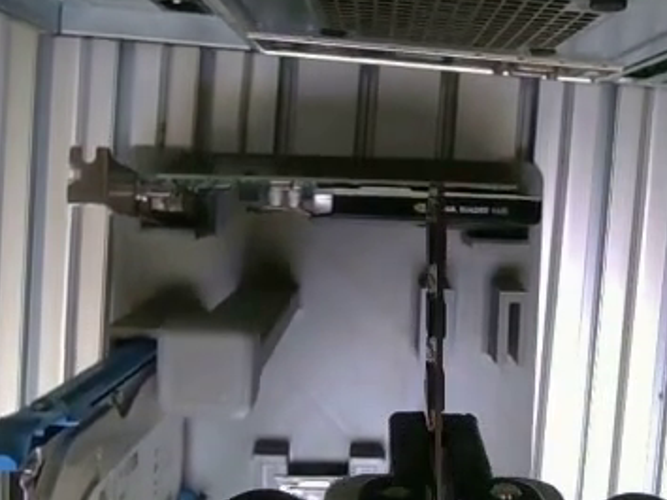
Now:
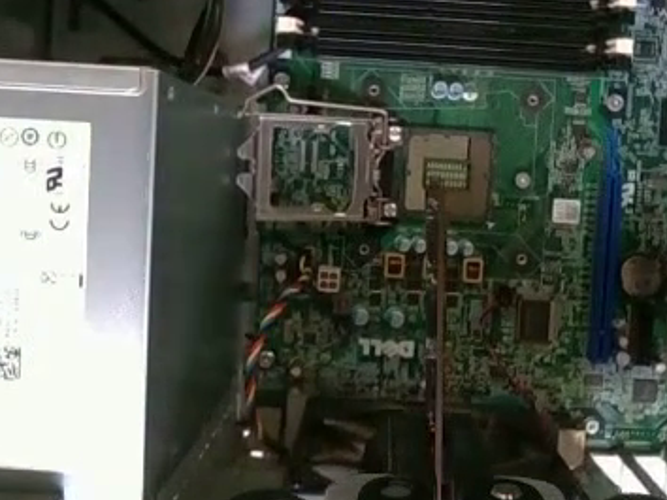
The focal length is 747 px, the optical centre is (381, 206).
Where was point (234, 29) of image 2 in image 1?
out of view
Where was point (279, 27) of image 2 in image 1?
out of view
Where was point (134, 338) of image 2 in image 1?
out of view
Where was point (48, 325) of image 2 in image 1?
out of view
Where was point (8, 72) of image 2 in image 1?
out of view
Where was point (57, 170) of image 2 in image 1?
out of view
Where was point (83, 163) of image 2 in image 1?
out of view
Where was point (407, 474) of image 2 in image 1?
on the gripper
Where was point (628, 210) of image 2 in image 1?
out of view
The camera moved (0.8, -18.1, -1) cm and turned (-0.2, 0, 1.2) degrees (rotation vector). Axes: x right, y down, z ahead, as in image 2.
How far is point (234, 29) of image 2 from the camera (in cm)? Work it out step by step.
Same point in image 1: out of view, so can't triangulate
Depth by eye ≈ 35.2 cm
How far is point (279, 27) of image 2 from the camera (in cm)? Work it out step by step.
Same point in image 1: out of view, so can't triangulate
Depth by eye ≈ 32.9 cm
